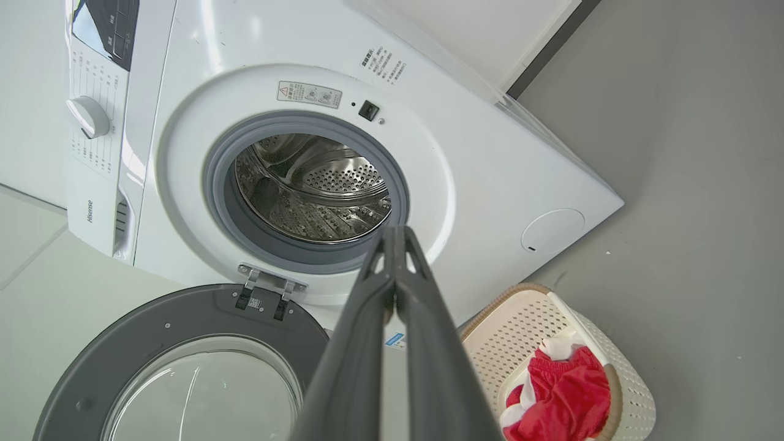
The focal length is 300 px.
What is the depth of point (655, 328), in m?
0.432
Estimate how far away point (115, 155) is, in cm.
45.0
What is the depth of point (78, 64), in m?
0.379
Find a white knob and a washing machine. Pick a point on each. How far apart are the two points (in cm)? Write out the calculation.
White knob: at (88, 115), depth ≈ 39.8 cm
Washing machine: at (284, 90), depth ≈ 39.6 cm
Offset across the image ≈ 27.5 cm
Depth offset = 39.8 − 39.6 = 0.2 cm
Total distance = √(offset across the image² + depth offset²) = √(27.5² + 0.2²) = 27.5 cm
